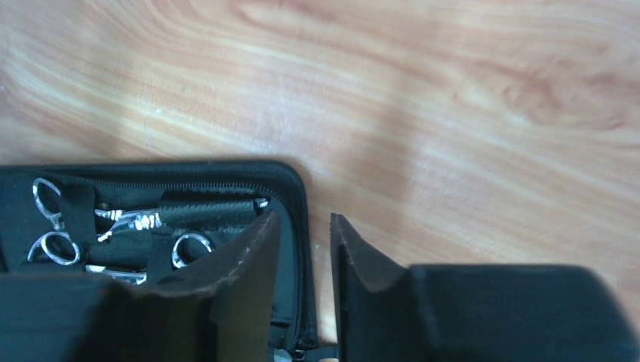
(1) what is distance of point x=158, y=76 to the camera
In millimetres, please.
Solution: 167 mm
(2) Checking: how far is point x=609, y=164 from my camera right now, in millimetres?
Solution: 132 mm
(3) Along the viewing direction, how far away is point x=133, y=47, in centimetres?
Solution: 16.7 cm
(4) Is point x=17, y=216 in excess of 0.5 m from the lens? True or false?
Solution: false
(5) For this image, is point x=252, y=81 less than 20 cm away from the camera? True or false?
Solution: true
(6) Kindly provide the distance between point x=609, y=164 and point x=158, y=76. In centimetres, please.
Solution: 21.1 cm
